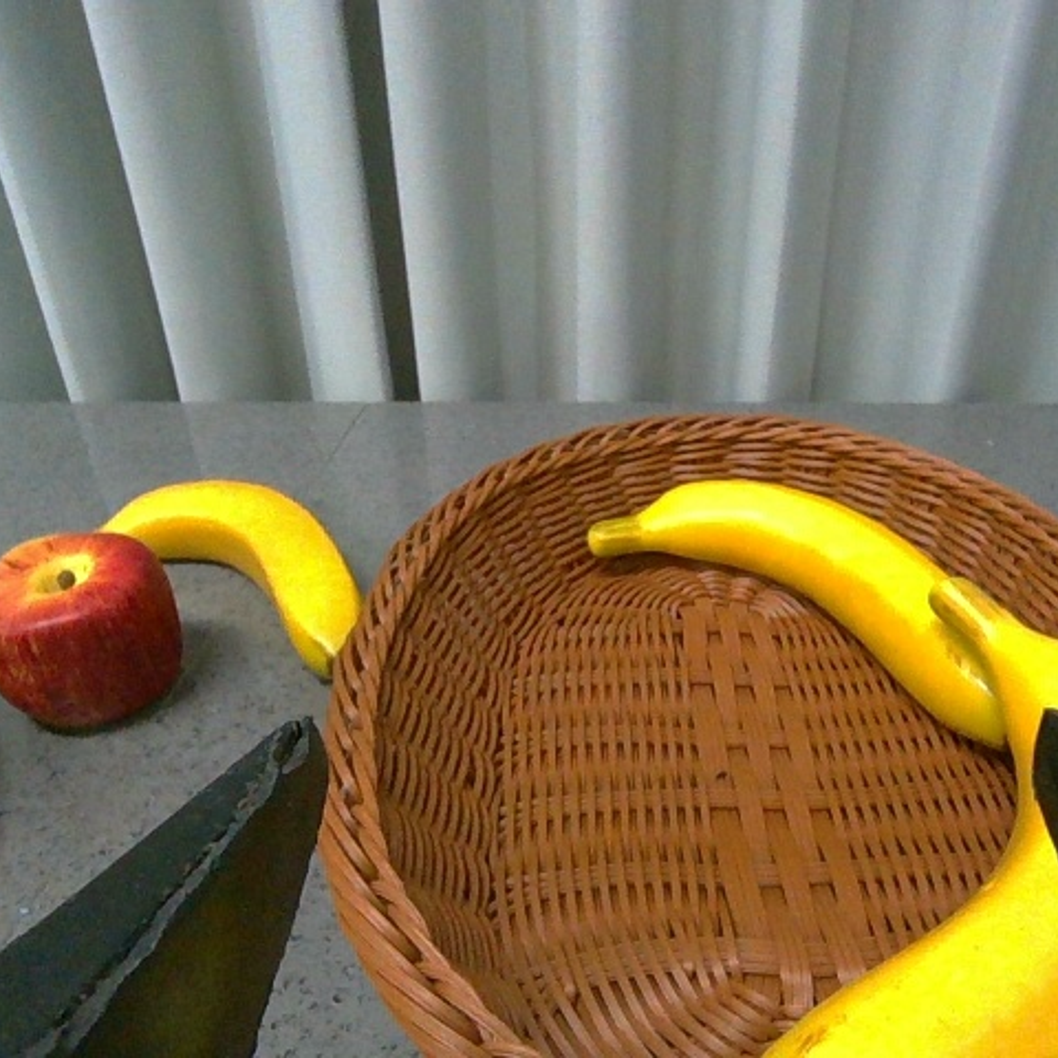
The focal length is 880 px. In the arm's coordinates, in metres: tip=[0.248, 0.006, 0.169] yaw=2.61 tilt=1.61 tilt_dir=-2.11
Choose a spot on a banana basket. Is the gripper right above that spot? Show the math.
Banana basket: pixel (642, 805)
Where the gripper would land: below the image
Error right in the image ≈ 0.007 m
Error up in the image ≈ 0.135 m
Image right, in the arm's axes = (cos(yaw), sin(yaw)) = (cos(2.61), sin(2.61)) = (-0.862, 0.507)
Image up, in the arm's axes = (-sin(yaw), cos(yaw)) = (-0.507, -0.862)
Move = error right × image right + error up × image up = 0.007 × (-0.862, 0.507) + 0.135 × (-0.507, -0.862) = (-0.074, -0.113) m
New position = tip + move = (0.248, 0.006) + (-0.074, -0.113) = (0.174, -0.107) m
Distance to move = √((-0.074)² + (-0.113)²) = 0.135 m
Lined up (within 0.02 m)? 0.135 ≥ 0.02, so no
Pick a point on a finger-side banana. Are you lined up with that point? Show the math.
Finger-side banana: pixel (799, 538)
Where the gripper would land: below the image
Error right in the image ≈ 0.079 m
Error up in the image ≈ 0.247 m
Image right, in the arm's axes = (cos(yaw), sin(yaw)) = (cos(2.61), sin(2.61)) = (-0.862, 0.507)
Image up, in the arm's axes = (-sin(yaw), cos(yaw)) = (-0.507, -0.862)
Move = error right × image right + error up × image up = 0.079 × (-0.862, 0.507) + 0.247 × (-0.507, -0.862) = (-0.193, -0.173) m
New position = tip + move = (0.248, 0.006) + (-0.193, -0.173) = (0.055, -0.167) m
Distance to move = √((-0.193)² + (-0.173)²) = 0.259 m
Lined up (within 0.02 m)? 0.259 ≥ 0.02, so no
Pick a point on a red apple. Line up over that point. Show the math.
Red apple: pixel (76, 618)
Where the gripper would land: below the image
Error right in the image ≈ -0.190 m
Error up in the image ≈ 0.181 m
Image right, in the arm's axes = (cos(yaw), sin(yaw)) = (cos(2.61), sin(2.61)) = (-0.862, 0.507)
Image up, in the arm's axes = (-sin(yaw), cos(yaw)) = (-0.507, -0.862)
Move = error right × image right + error up × image up = -0.190 × (-0.862, 0.507) + 0.181 × (-0.507, -0.862) = (0.072, -0.252) m
New position = tip + move = (0.248, 0.006) + (0.072, -0.252) = (0.320, -0.246) m
Distance to move = √(0.072² + (-0.252)²) = 0.262 m
Lined up already (within 0.02 m)? 0.262 ≥ 0.02, so no
